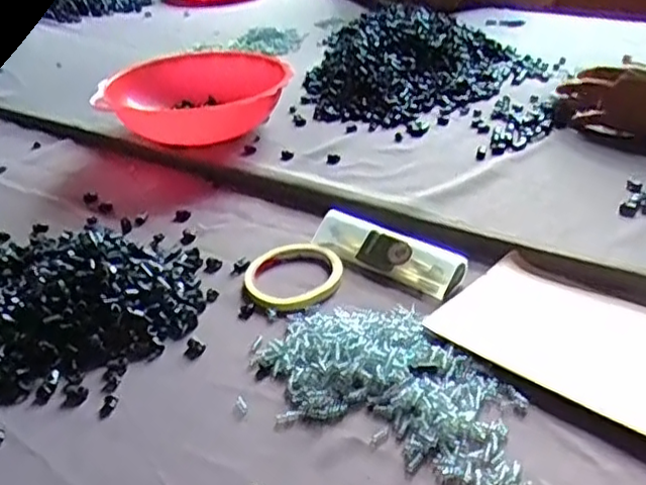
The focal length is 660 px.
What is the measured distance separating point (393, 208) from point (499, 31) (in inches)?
34.13

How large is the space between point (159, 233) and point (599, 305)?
0.451 metres

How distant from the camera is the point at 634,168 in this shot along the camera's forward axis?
72.6cm

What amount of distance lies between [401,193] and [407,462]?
361mm

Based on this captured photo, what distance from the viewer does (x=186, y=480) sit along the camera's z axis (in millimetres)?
433

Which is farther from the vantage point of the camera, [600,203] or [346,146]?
[346,146]

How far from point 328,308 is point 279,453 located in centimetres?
15.8

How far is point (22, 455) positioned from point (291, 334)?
8.49 inches

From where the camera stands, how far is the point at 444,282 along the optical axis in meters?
0.605

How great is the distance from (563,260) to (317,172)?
0.316 metres

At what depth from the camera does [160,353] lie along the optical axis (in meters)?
0.542

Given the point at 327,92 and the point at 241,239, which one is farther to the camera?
the point at 327,92

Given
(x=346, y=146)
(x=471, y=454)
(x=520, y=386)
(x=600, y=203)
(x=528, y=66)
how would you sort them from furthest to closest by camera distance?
(x=528, y=66) > (x=346, y=146) > (x=600, y=203) > (x=520, y=386) > (x=471, y=454)

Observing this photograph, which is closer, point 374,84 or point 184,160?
point 184,160

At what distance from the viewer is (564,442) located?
0.442m

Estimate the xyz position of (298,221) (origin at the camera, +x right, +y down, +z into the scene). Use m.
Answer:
(-0.027, -0.023, 0.721)

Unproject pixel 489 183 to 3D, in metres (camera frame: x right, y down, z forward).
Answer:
(0.195, -0.069, 0.772)

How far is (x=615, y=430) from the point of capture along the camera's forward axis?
44.3 cm

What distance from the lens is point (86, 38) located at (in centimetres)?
141.5

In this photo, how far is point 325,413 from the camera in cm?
47.1

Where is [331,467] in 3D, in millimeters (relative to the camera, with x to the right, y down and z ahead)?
(6, 147, 433)

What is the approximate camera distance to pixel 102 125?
100.1 cm

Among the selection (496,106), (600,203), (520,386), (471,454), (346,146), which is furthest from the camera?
(496,106)
